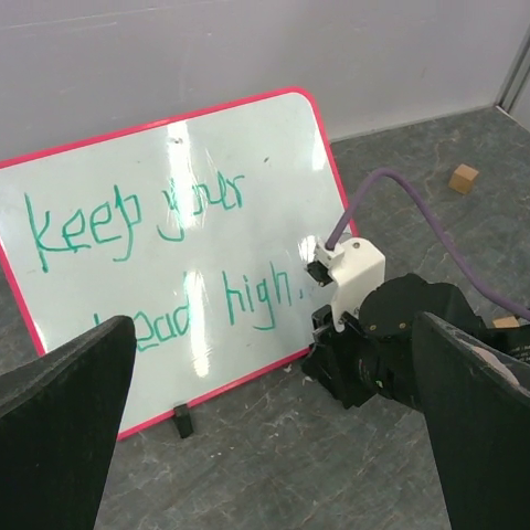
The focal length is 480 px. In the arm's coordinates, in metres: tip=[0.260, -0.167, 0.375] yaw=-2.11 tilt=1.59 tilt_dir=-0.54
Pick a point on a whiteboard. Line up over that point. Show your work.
Whiteboard: pixel (155, 221)
Where the gripper would land: below the picture
Gap right in the picture ≈ -0.108 m
Gap up in the picture ≈ 0.260 m
Picture right, in the arm's axes = (cos(yaw), sin(yaw)) = (cos(-2.11), sin(-2.11)) = (-0.513, -0.858)
Picture up, in the arm's axes = (-sin(yaw), cos(yaw)) = (0.858, -0.513)
Move = gap right * picture right + gap up * picture up = -0.108 * (-0.513, -0.858) + 0.260 * (0.858, -0.513) = (0.278, -0.041) m
New position = tip + move = (0.260, -0.167) + (0.278, -0.041) = (0.538, -0.208) m
Length of the move = sqrt(0.278^2 + (-0.041)^2) = 0.281 m
Lined up to begin with (within 0.02 m)? 0.281 >= 0.02, so no
